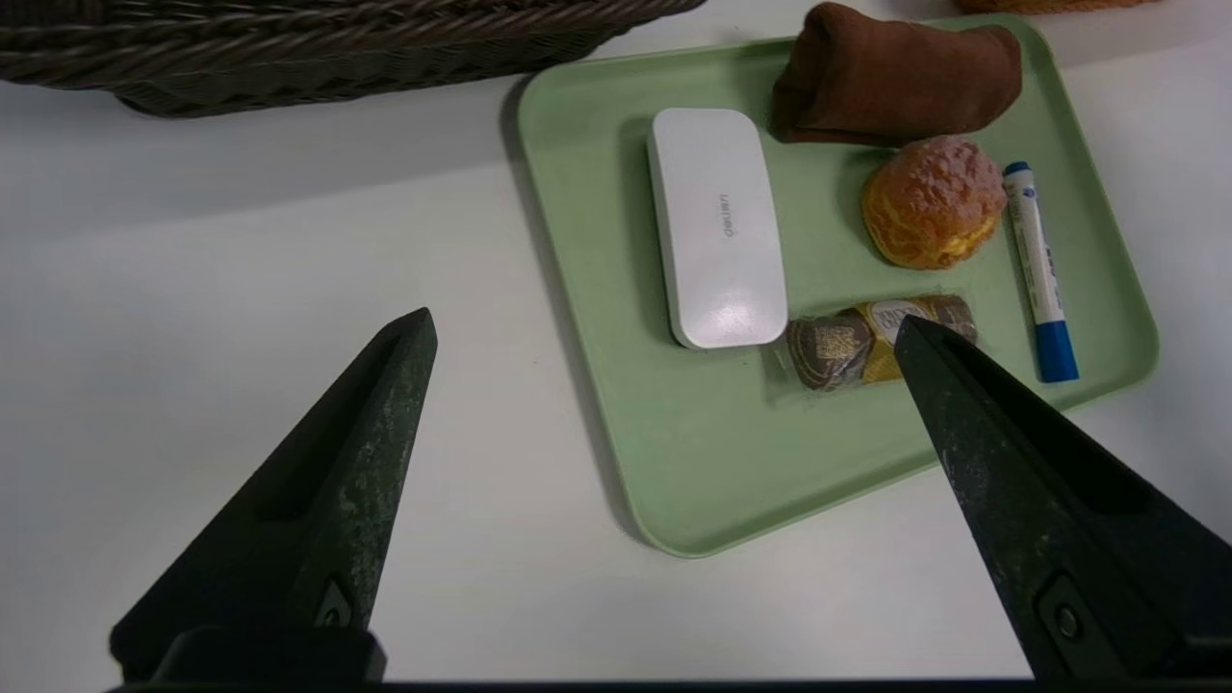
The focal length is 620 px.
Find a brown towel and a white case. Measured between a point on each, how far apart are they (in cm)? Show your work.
Brown towel: pixel (887, 83), depth ~ 32.6 cm
White case: pixel (707, 162), depth ~ 32.4 cm
Gap in the image plane ~ 10.5 cm
Depth gap = 32.6 - 32.4 = 0.2 cm
Straight-line distance = sqrt(gap in the image plane**2 + depth gap**2) = sqrt(10.5**2 + 0.2**2) = 10.5 cm
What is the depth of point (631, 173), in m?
0.344
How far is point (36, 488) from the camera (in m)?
0.252
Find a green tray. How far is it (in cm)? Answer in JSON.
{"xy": [746, 453], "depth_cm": 33.2}
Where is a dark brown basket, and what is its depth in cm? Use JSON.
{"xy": [190, 56], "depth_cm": 20.2}
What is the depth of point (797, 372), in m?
0.325
